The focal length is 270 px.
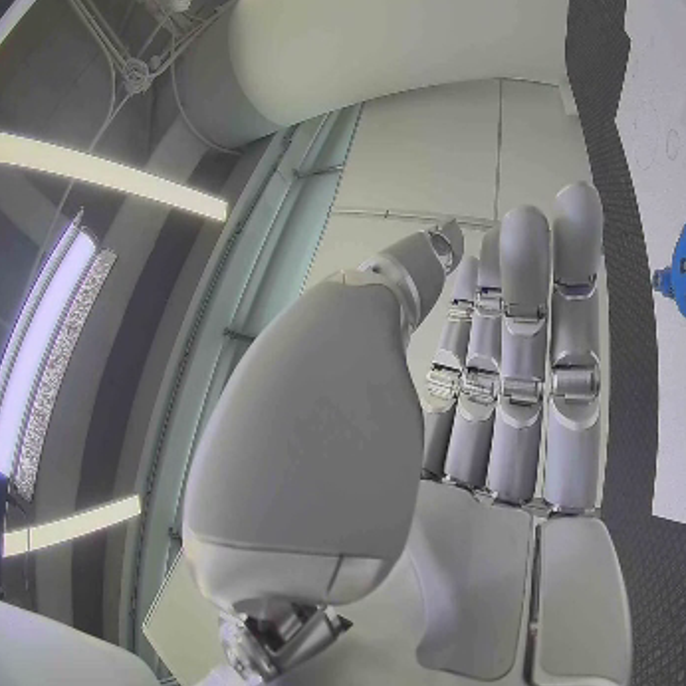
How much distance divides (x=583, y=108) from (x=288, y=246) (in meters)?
1.741

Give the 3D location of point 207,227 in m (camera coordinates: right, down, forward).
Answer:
(-0.971, -0.628, 1.729)

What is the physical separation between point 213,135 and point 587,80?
2.030 meters

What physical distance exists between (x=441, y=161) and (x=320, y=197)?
88.2cm

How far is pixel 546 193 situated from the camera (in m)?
0.900

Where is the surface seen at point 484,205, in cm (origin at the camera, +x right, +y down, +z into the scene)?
(62.3, -49.8, 103.1)

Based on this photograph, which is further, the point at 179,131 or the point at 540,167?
the point at 179,131

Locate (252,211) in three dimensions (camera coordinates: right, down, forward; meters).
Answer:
(-0.659, -0.733, 1.796)

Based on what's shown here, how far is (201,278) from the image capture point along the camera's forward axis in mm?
1641

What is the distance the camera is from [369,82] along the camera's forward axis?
1.002 m

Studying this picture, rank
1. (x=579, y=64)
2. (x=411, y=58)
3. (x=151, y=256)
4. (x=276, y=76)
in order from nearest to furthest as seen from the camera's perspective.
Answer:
(x=579, y=64)
(x=411, y=58)
(x=276, y=76)
(x=151, y=256)

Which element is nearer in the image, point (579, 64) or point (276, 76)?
point (579, 64)

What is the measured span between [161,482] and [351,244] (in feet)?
6.532

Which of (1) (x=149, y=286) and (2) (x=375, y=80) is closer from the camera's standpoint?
(2) (x=375, y=80)

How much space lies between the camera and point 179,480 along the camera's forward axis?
1.903 metres

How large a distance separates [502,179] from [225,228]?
163.5 centimetres

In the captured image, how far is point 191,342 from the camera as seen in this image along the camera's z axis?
5.806 ft

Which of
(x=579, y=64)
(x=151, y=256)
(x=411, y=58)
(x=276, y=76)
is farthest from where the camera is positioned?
(x=151, y=256)

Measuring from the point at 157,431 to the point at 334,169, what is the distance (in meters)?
1.962

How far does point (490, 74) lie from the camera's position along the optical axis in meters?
0.756

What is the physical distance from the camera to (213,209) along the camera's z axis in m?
1.367

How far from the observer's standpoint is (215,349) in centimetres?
189.5

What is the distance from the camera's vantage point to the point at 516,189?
3.180 ft
